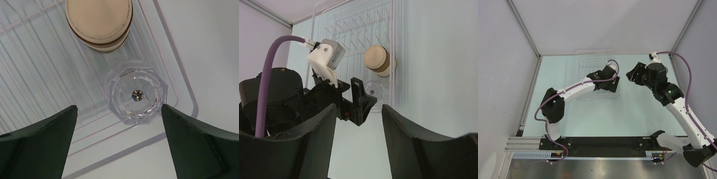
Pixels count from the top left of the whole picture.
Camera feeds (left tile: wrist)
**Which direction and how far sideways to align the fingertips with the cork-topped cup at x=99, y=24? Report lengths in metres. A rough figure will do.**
0.02 metres left

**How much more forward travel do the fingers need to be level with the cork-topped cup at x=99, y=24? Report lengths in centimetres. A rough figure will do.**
6 centimetres

